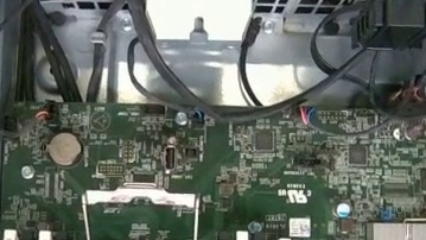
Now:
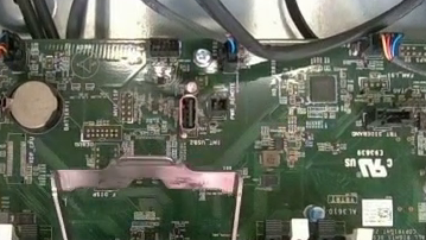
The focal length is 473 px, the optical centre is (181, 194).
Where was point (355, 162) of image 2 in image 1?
[285, 192]
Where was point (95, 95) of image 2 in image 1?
[107, 142]
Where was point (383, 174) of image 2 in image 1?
[304, 200]
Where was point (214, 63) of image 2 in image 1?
[189, 122]
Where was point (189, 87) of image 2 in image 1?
[171, 140]
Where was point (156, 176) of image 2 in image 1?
[147, 199]
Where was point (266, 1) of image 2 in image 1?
[229, 76]
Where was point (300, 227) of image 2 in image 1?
[242, 237]
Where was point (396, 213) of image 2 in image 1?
[313, 228]
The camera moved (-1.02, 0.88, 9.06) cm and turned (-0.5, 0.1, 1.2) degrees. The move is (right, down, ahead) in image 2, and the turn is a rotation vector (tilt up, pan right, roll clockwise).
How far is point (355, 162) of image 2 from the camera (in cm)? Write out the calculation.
In image 1: (285, 192)
Lens distortion: small
With the camera's turn undone = (285, 192) rotated by (0.5, -0.1, -1.2) degrees = (284, 186)
Parallax in x = 284 - 355 = -71 px
Pixels from centre = 284 - 181 = 103 px
Depth = (focal length * move right - pixels from centre * move ahead) / parallax = (473 * (-1.02) - 103 * 9.06) / (-71) = (-482.46 - 933.18) / (-71) = -1415.64 / (-71) = 19.9 cm
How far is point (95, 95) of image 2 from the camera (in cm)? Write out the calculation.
In image 1: (107, 142)
Lens distortion: small
With the camera's turn undone = (107, 142) rotated by (0.5, -0.1, -1.2) degrees = (105, 139)
Parallax in y = 139 - 95 = 44 px
Pixels from centre = 139 - 194 = -55 px
Depth = (focal length * move down - pixels from centre * move ahead) / parallax = (473 * 0.88 - (-55) * 9.06) / 44 = (416.24 - (-498.3)) / 44 = 914.54 / 44 = 20.8 cm
